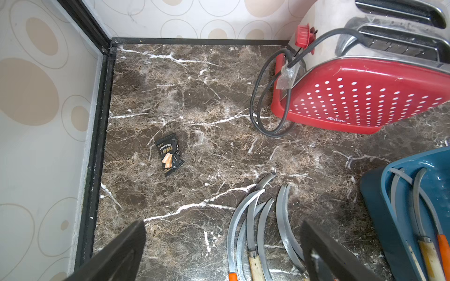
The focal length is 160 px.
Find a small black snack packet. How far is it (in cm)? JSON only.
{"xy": [166, 144], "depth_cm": 35.0}
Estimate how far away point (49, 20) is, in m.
0.320
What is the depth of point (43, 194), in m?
0.294
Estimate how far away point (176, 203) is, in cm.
34.2
